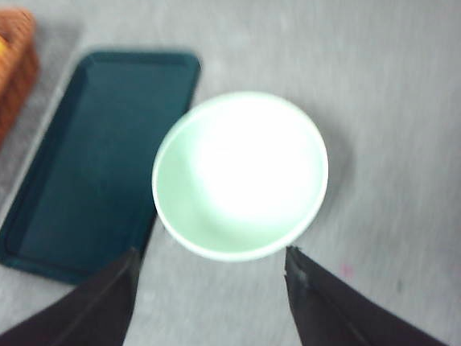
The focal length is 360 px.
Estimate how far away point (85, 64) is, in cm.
43.7
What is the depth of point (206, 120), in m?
0.32
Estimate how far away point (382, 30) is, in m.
0.35
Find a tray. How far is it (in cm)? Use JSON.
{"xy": [100, 162], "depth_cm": 37.7}
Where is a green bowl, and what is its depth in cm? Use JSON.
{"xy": [240, 174], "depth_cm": 33.7}
